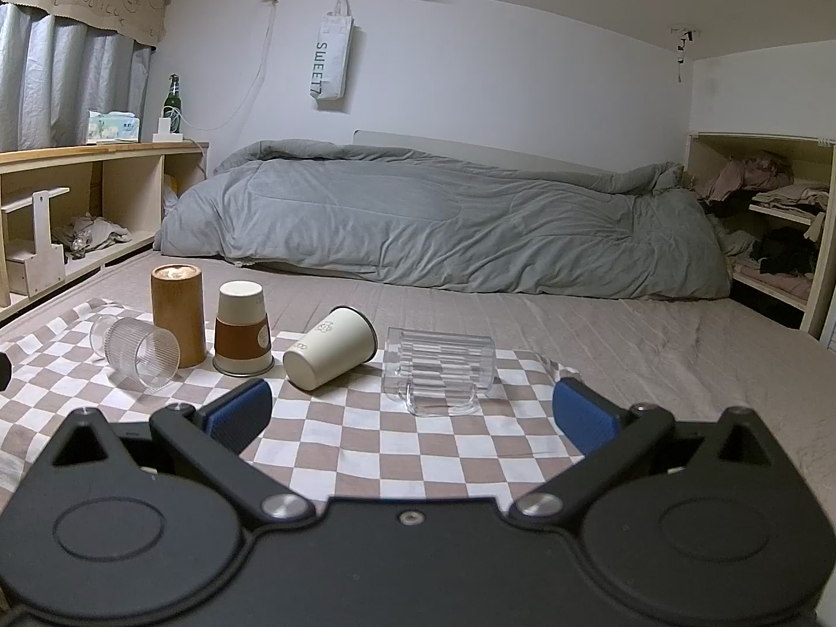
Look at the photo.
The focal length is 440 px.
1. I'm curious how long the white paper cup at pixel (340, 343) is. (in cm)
Roughly 12.3 cm.
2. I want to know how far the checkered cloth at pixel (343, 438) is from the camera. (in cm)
Approximately 41.5 cm.
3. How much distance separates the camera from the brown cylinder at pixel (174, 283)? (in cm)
It's 46.3 cm away.
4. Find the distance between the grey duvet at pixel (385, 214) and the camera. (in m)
The grey duvet at pixel (385, 214) sits about 1.235 m away.
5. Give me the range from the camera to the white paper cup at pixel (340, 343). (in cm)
51.1 cm or so.
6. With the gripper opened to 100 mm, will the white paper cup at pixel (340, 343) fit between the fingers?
yes
